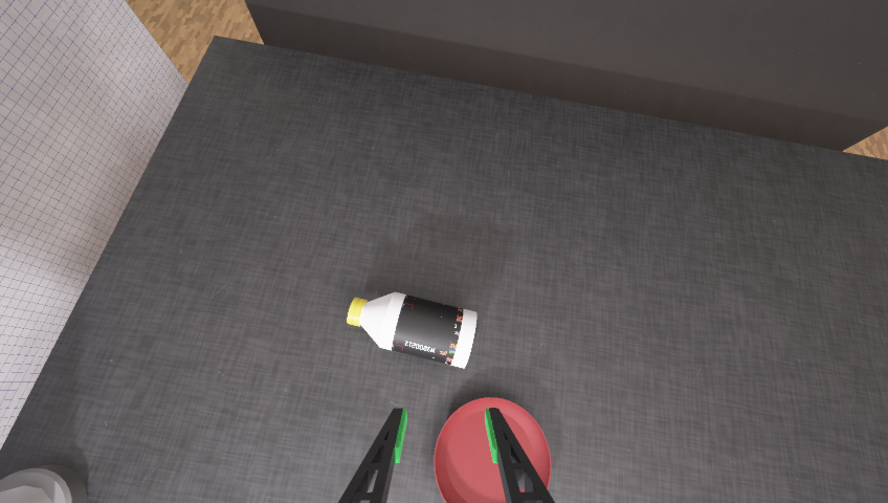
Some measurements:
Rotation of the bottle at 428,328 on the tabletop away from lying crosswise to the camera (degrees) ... 13
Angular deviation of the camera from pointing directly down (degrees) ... 20
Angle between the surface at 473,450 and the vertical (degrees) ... 90
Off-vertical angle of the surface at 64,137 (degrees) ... 0
